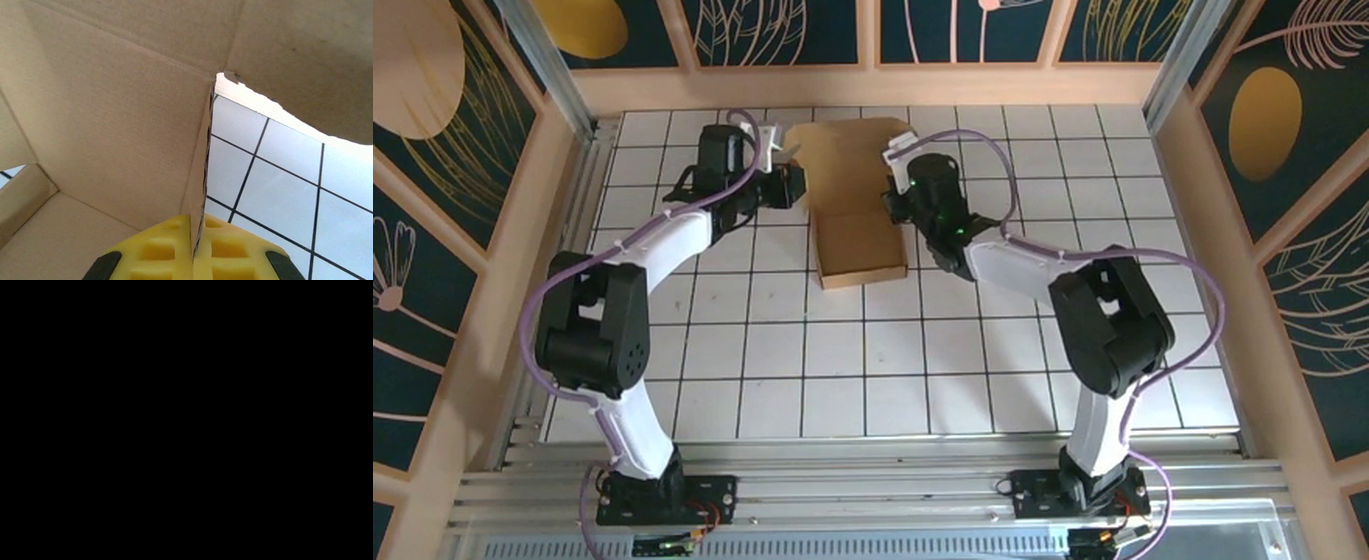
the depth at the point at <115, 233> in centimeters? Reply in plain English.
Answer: The depth of the point at <115, 233> is 23.3 cm.
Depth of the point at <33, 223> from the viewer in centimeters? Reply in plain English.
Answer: In this image, the depth of the point at <33, 223> is roughly 23.0 cm.
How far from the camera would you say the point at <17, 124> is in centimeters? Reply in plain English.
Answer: The distance between the lens and the point at <17, 124> is 16.8 cm.
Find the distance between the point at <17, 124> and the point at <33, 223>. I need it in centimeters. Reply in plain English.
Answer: The 3D distance between the point at <17, 124> and the point at <33, 223> comes to 11.8 cm.
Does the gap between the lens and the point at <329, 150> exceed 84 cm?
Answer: No
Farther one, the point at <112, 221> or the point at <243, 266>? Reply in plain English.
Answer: Looking at the point at <112, 221> and the point at <243, 266>, the one further back is the point at <112, 221>.
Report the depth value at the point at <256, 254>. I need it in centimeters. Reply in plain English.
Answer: From the viewpoint of this photo, the point at <256, 254> is 6.1 cm away.
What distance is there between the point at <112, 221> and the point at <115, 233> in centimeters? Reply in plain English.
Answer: The distance from the point at <112, 221> to the point at <115, 233> is 1.4 cm.
